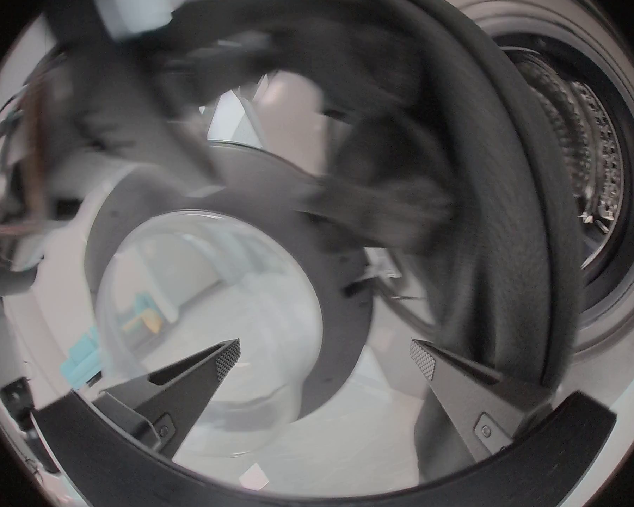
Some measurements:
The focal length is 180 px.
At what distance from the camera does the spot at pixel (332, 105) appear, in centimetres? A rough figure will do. Roughly 16 centimetres from the viewpoint.
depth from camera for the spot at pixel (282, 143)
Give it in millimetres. It's 239 millimetres away.
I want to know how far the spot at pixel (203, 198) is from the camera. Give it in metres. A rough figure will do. 0.17 metres or so.
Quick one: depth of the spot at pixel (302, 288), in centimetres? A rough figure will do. It's roughly 20 centimetres from the lens.
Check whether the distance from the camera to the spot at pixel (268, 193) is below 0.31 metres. Yep.
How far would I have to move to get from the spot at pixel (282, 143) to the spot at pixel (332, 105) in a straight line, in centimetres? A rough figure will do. Close to 10 centimetres.
